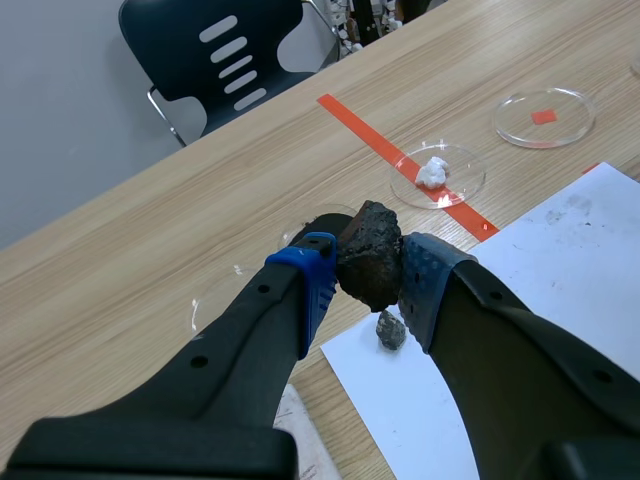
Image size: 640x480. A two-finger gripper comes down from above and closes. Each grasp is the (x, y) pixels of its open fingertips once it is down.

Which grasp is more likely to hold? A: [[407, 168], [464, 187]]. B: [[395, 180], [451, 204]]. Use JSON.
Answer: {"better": "A", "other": "slips"}

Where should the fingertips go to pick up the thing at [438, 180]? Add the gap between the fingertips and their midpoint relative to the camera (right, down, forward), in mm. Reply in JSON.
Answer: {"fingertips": [[411, 199], [451, 151]], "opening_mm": 74, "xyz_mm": [107, -72, 389]}

